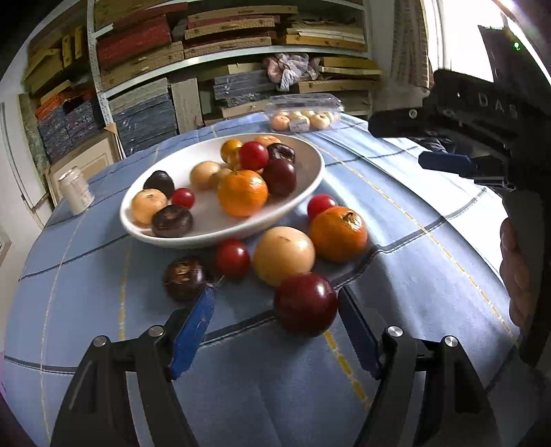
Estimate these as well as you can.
viewer distance to point (222, 176): 9.3 inches.
point (200, 400) range from camera: 3.9 inches.
depth of point (137, 145): 41.1 inches.
point (118, 313) depth from viewpoint: 5.7 inches.
camera-to-point (207, 240) distance: 6.1 inches.
deeper of point (417, 336) and point (159, 154): Point (159, 154).
